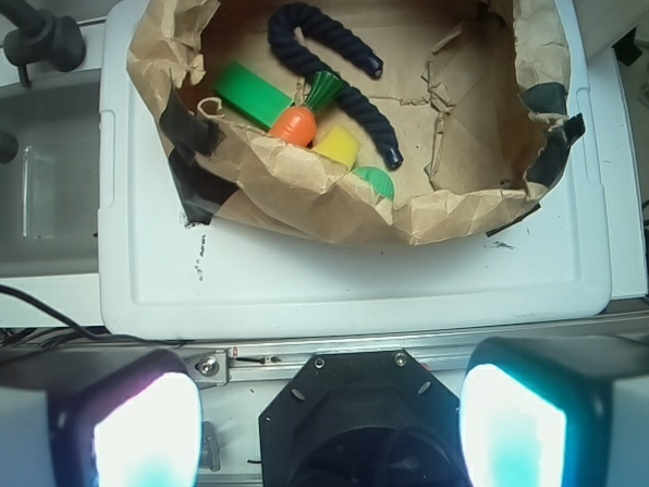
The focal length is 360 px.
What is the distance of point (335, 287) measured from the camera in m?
0.278

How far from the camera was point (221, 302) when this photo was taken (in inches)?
10.92

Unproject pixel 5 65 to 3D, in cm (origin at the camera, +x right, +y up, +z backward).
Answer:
(-29.7, 16.6, -29.5)

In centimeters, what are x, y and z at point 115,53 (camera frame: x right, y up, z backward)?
(-17.9, 16.3, -29.0)

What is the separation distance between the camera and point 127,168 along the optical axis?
0.285m

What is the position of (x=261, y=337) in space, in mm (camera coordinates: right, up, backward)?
(-48, -72, -275)

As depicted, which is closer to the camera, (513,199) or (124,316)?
(513,199)

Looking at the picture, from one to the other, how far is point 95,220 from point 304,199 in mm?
199

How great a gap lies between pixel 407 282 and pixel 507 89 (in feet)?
0.554

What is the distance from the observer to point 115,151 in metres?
0.285

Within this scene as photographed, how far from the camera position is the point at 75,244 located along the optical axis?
0.934 feet

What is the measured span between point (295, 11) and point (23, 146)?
262 mm

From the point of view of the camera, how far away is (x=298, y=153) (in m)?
0.186

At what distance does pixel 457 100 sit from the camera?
283mm

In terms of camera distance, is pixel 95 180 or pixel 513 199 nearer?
pixel 513 199

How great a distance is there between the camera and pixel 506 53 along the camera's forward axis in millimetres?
266

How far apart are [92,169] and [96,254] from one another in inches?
2.83

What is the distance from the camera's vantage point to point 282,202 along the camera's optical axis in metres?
0.202

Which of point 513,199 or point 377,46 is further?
point 377,46

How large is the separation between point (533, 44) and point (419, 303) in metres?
0.183

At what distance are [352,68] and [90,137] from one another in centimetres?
22.7
